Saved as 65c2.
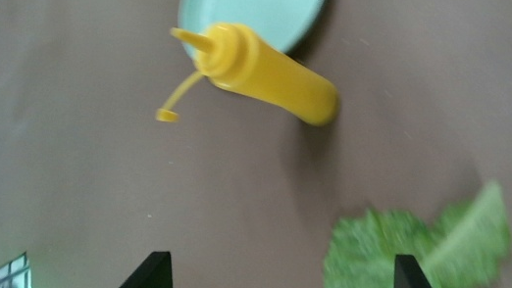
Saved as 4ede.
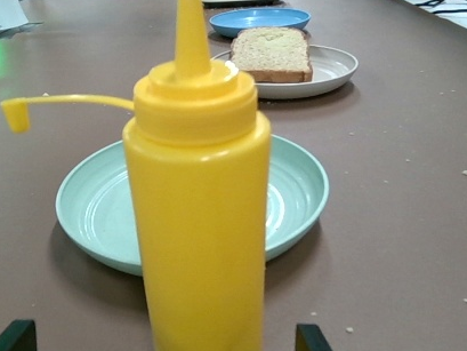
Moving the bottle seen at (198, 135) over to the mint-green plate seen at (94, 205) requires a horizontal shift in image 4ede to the left.
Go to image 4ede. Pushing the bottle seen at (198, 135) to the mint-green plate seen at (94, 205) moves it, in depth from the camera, farther
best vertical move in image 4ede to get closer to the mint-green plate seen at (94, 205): up
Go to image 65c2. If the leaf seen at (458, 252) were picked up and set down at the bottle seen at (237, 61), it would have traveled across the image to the left.
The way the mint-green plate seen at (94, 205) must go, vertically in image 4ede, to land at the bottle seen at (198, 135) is up.
